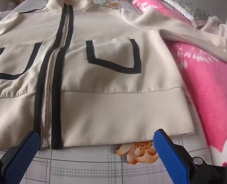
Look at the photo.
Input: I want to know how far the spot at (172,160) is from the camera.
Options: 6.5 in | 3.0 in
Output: 3.0 in
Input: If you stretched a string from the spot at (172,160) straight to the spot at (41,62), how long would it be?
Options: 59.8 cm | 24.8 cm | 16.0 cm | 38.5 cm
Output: 24.8 cm
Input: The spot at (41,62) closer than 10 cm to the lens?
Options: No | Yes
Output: No
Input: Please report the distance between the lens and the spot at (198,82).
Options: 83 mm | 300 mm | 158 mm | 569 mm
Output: 300 mm
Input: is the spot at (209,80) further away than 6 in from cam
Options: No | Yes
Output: Yes
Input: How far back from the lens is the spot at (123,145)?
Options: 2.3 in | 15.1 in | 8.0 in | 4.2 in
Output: 8.0 in
